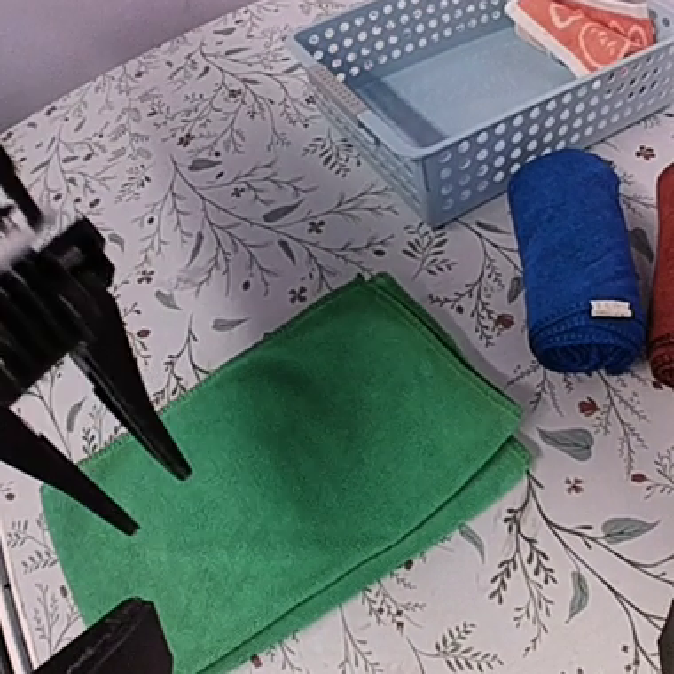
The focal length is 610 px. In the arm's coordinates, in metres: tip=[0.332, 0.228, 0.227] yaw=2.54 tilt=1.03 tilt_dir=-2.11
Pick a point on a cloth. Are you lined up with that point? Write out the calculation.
Cloth: pixel (352, 440)
Spot straight below the gripper: (463, 664)
Offset right in the image ≈ -0.055 m
Offset up in the image ≈ 0.125 m
Image right, in the arm's axes = (cos(yaw), sin(yaw)) = (cos(2.54), sin(2.54)) = (-0.824, 0.566)
Image up, in the arm's axes = (-sin(yaw), cos(yaw)) = (-0.566, -0.824)
Move = offset right × image right + offset up × image up = -0.055 × (-0.824, 0.566) + 0.125 × (-0.566, -0.824) = (-0.025, -0.134) m
Goal = tip + move = (0.332, 0.228) + (-0.025, -0.134) = (0.307, 0.094) m
Distance to move = √((-0.025)² + (-0.134)²) = 0.136 m
Lined up (within 0.02 m)? 0.136 ≥ 0.02, so no
